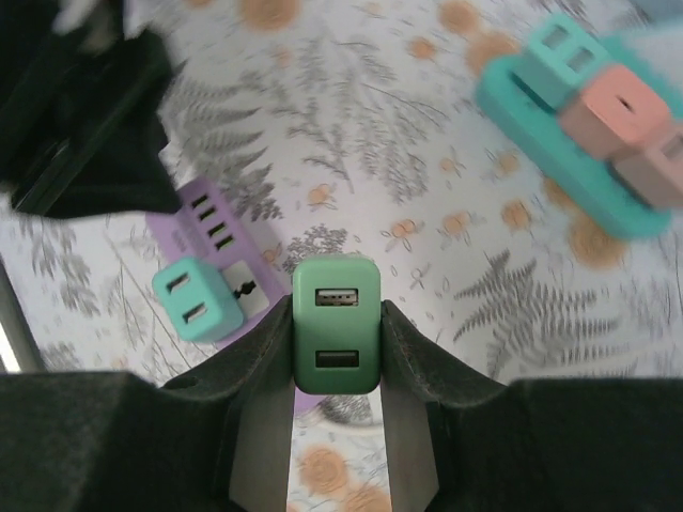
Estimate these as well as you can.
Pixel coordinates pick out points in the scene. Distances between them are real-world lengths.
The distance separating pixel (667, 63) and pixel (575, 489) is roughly 0.313 metres.
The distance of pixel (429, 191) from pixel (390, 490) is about 0.229 metres.
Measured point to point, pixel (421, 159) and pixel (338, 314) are 0.202 metres apart.
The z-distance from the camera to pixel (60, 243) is 0.296 metres.
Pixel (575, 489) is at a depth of 0.029 metres.
